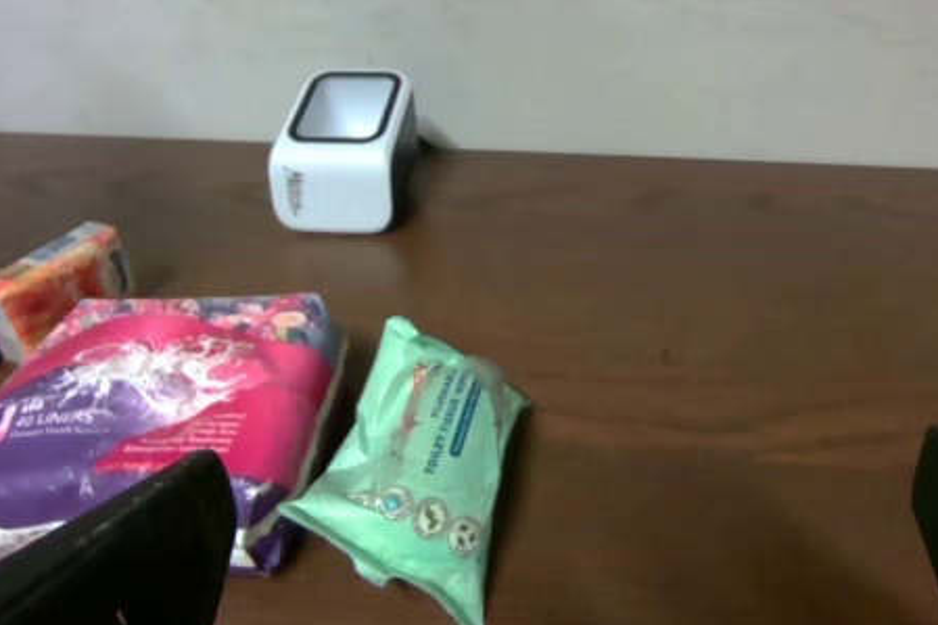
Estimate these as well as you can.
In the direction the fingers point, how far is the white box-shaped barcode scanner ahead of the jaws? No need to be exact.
0.38 m
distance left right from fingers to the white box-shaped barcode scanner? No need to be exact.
left 0.15 m
